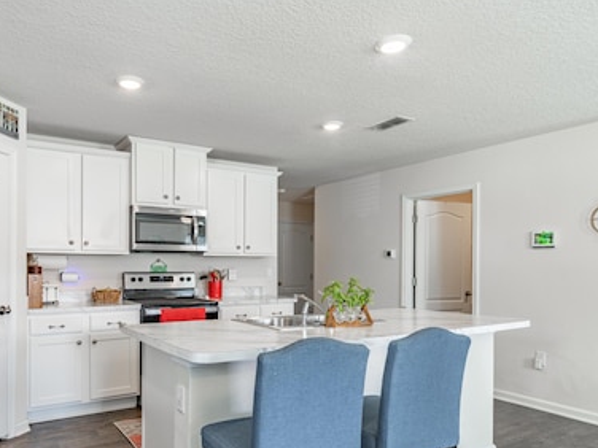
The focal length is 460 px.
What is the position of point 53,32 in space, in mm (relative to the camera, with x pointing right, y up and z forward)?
(-1209, 934, 2229)

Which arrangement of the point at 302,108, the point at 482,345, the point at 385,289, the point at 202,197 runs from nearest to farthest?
the point at 482,345, the point at 302,108, the point at 202,197, the point at 385,289

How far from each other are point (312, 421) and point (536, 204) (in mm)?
3492

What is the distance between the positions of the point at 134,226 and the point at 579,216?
12.1ft

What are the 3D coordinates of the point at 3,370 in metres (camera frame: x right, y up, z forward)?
(-2.02, -1.01, 2.86)

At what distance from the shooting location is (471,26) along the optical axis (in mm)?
2377

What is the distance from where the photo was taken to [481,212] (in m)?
4.67

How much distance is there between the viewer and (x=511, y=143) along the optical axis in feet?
14.7

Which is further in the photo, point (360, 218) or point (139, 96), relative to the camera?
point (360, 218)

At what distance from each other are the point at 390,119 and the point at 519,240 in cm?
167

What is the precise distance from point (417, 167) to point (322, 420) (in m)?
4.16

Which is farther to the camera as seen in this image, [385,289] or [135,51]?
[385,289]

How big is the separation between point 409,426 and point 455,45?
1.90m

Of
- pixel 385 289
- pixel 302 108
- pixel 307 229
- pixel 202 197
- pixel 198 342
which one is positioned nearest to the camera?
pixel 198 342

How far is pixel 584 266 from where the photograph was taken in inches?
155

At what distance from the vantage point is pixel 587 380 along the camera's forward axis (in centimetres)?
384

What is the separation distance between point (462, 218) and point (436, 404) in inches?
166

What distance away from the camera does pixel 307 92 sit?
3155mm

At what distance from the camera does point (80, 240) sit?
148 inches

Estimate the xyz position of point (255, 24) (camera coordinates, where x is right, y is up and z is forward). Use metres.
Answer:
(-0.22, 0.93, 2.27)

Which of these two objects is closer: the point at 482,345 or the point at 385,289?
the point at 482,345

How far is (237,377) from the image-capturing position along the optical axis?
1.95 meters

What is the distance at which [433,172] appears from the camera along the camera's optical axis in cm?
513
